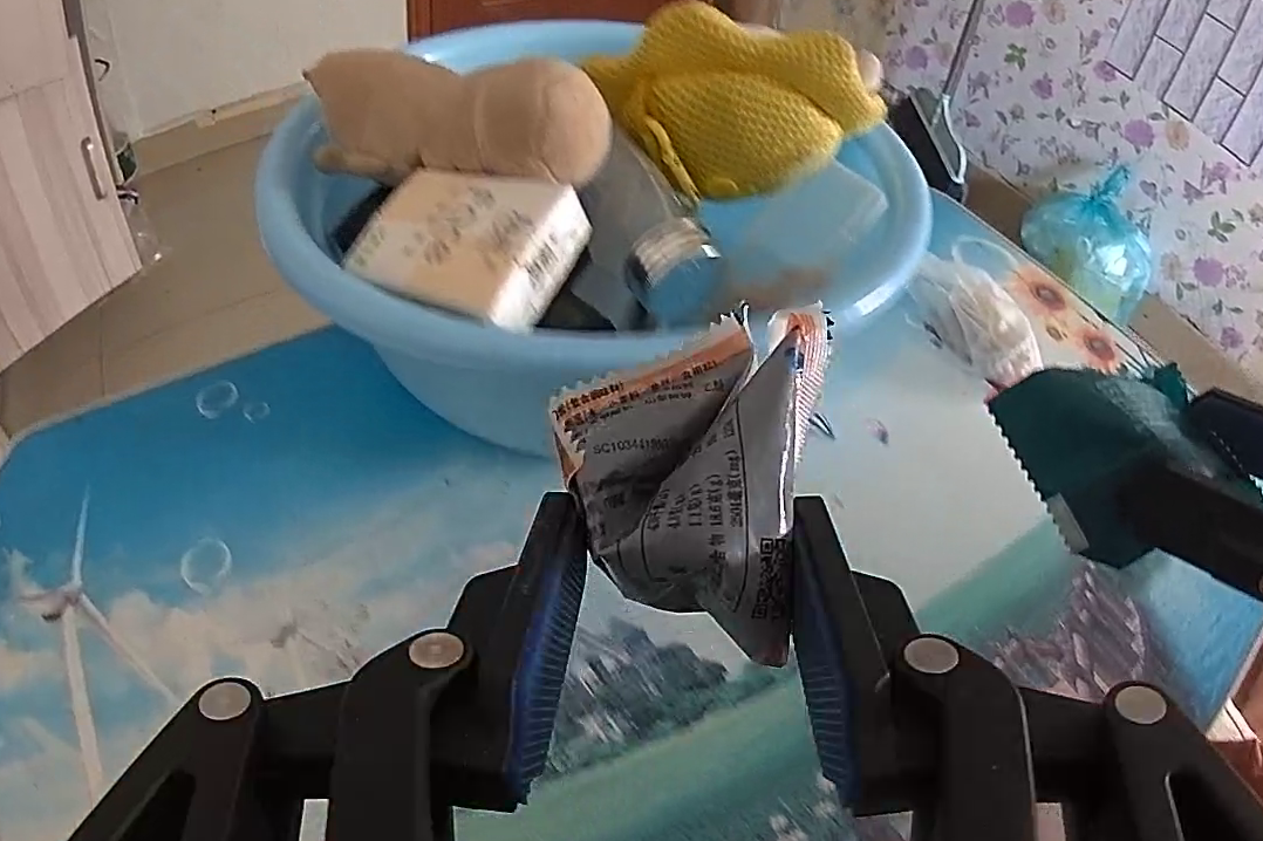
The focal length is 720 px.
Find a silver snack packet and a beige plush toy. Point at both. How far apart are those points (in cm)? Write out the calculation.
Silver snack packet: at (676, 456), depth: about 11.7 cm
Beige plush toy: at (533, 117), depth: about 20.0 cm
Offset in the image plane: about 9.2 cm
Depth offset = 20.0 - 11.7 = 8.3 cm
Total distance = sqrt(offset in the image plane^2 + depth offset^2) = sqrt(9.2^2 + 8.3^2) = 12.4 cm
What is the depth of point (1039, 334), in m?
0.361
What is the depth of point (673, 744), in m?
0.187
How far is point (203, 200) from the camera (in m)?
1.224
